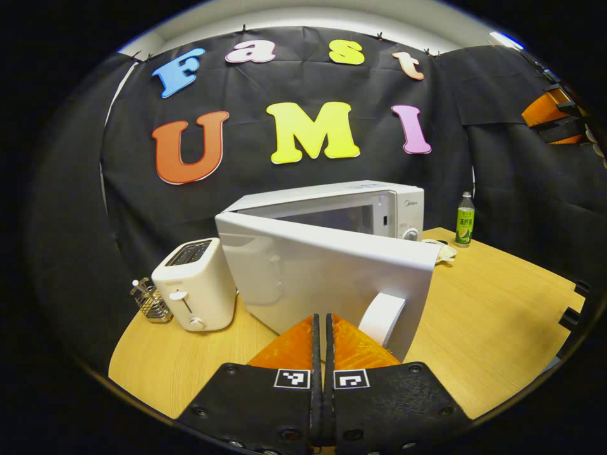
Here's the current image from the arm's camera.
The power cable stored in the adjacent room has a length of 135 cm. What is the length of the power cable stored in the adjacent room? 135 cm
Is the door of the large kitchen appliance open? Yes, the door of the appliance is open.
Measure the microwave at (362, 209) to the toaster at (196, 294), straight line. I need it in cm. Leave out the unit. 35.9
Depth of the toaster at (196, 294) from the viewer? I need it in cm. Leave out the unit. 29.0
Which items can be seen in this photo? The photo shows a microwave, a toaster, a green bottle, a metal holder with utensils, colourful letters, a wooden table, black curtains and a gripper.
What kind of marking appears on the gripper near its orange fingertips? Black-and-white square marker patterns appear on the gripper.
